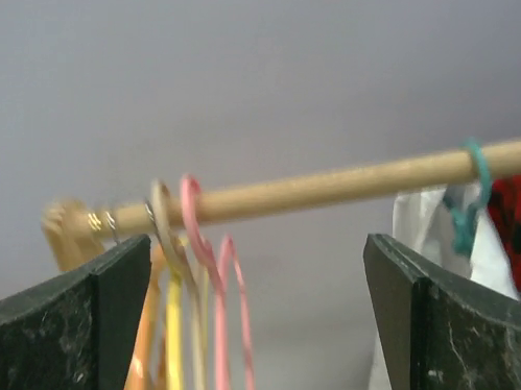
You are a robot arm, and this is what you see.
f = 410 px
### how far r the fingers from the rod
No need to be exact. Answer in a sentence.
The rod sits 192 millimetres from the gripper's fingertips.

